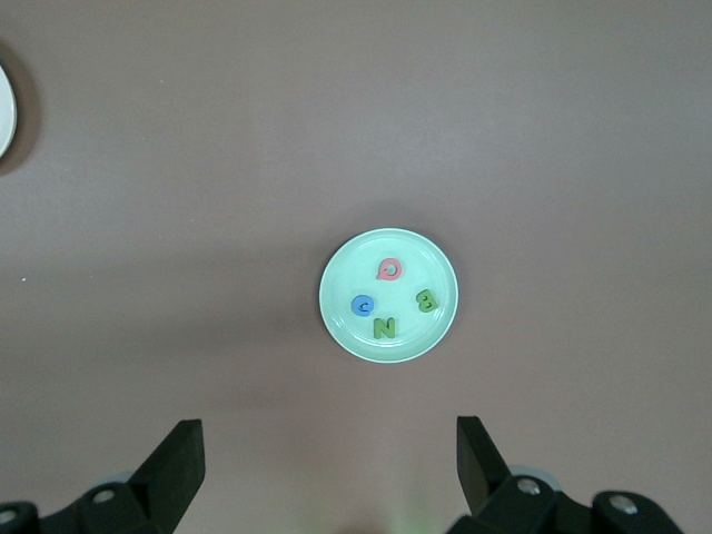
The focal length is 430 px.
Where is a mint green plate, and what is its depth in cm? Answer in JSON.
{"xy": [389, 283], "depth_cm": 63.1}
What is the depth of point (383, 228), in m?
0.62
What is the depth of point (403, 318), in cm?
64.0
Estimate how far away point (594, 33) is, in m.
0.57
